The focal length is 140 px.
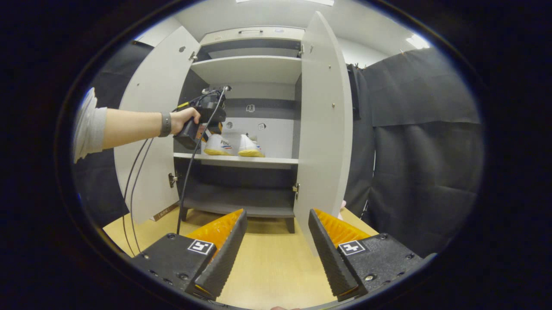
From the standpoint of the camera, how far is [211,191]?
0.57 metres

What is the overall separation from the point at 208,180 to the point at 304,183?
1.822 ft

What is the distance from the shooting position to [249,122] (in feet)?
2.24

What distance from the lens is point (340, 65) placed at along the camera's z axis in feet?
0.52

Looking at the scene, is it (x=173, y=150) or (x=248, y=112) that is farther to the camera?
(x=248, y=112)

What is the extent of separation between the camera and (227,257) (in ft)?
0.23

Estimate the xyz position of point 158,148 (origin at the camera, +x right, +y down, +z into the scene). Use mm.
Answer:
(-387, -36, 326)

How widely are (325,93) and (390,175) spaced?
3.154 ft

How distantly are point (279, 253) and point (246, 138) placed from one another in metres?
0.45

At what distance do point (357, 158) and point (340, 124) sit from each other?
919mm

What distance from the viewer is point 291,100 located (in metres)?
0.67

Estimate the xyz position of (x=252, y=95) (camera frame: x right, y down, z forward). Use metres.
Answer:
(-0.127, -0.380, 0.661)

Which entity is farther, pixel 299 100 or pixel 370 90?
pixel 370 90

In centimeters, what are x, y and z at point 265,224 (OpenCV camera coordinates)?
(-4.9, 32.4, 53.5)

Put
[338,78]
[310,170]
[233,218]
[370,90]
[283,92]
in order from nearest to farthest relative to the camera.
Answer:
1. [233,218]
2. [338,78]
3. [310,170]
4. [283,92]
5. [370,90]

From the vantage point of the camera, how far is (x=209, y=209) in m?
0.41

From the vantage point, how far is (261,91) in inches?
25.94

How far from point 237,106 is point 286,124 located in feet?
0.93

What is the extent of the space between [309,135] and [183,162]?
1.679 feet

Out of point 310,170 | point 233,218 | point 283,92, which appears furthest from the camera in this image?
point 283,92

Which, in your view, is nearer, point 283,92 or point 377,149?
point 283,92

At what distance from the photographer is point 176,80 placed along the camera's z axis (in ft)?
1.06

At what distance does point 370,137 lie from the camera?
35.71 inches
